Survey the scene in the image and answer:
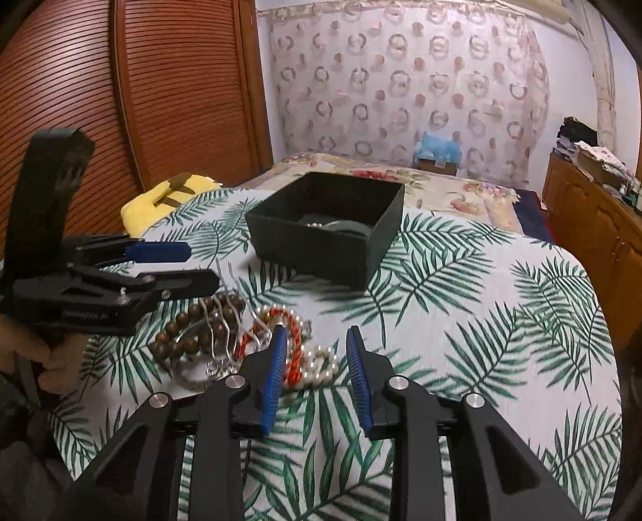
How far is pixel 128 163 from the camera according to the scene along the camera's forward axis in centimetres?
70.2

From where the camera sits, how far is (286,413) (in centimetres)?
14.3

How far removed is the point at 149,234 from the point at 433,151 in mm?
1959

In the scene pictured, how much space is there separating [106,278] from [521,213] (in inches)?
52.20

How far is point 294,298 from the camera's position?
0.23m

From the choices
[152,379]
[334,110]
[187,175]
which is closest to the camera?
[152,379]

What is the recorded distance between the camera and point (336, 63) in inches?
63.70

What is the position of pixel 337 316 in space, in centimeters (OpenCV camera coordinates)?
(1.4, 4.6, 20.6)

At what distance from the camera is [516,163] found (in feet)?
4.79

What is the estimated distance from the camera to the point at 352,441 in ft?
0.41

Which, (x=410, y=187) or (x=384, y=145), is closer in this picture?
(x=410, y=187)

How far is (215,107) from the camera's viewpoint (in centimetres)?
98.5

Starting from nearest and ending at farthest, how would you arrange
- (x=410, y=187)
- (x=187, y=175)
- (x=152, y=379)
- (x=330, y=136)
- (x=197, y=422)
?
(x=197, y=422) < (x=152, y=379) < (x=187, y=175) < (x=410, y=187) < (x=330, y=136)

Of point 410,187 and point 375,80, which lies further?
point 375,80

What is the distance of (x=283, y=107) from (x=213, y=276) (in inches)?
92.62

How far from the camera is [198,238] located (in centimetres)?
32.9

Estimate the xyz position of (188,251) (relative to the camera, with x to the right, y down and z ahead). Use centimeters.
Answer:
(-11.8, -0.9, 20.7)

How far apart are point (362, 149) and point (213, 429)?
2237 millimetres

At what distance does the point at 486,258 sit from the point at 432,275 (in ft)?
0.26

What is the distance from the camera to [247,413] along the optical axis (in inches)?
2.57

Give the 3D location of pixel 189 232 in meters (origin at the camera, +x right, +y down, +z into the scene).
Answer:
(-0.198, -0.043, 0.347)
